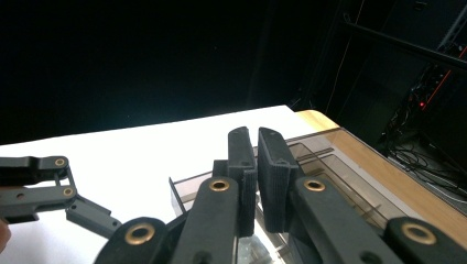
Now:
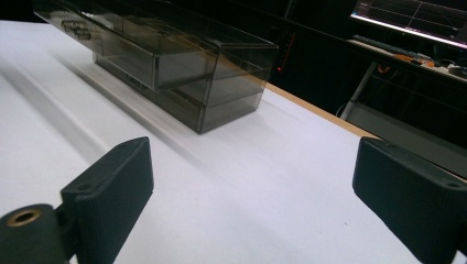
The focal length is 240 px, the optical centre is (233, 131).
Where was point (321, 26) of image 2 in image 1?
out of view
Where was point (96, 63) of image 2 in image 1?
hidden
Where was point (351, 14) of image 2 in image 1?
out of view
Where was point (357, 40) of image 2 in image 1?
out of view
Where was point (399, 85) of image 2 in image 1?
out of view
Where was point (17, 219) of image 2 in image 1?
on the gripper
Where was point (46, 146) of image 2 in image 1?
out of view
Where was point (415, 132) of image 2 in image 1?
out of view
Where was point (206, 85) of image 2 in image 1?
out of view
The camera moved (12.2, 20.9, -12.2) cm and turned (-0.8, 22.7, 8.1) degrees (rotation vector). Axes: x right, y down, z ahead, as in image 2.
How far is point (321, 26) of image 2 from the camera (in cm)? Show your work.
In image 1: out of view, so can't triangulate
Estimated depth ≈ 178.7 cm
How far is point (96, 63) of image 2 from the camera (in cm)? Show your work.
In image 1: hidden, so can't triangulate
Estimated depth ≈ 37.4 cm
